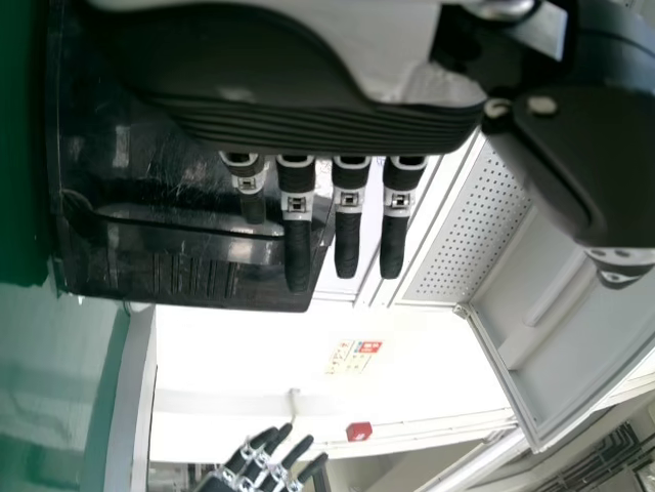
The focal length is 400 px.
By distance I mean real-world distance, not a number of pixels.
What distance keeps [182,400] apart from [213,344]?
28.5cm

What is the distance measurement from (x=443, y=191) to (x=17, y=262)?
75.5 cm

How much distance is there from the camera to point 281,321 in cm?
107.1

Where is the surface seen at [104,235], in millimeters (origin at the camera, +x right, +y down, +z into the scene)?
(-184, 0, 282)

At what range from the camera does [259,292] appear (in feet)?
1.202

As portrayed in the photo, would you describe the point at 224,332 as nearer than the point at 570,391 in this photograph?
No

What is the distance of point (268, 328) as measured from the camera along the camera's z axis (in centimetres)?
108.3

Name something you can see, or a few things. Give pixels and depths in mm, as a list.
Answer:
- oven (133, 163): 264 mm

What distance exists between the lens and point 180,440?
1.255 metres

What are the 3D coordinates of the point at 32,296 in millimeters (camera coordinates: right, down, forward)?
(-258, 52, 271)

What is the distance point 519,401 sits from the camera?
864 millimetres

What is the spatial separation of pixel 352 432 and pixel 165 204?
1.321 meters

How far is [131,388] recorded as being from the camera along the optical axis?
2.188ft

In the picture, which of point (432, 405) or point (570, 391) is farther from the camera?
point (432, 405)

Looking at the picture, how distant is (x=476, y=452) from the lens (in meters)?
2.019

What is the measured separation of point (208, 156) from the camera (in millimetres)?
275

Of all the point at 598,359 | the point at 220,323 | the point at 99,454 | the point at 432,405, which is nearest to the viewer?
the point at 99,454

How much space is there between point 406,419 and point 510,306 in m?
0.882
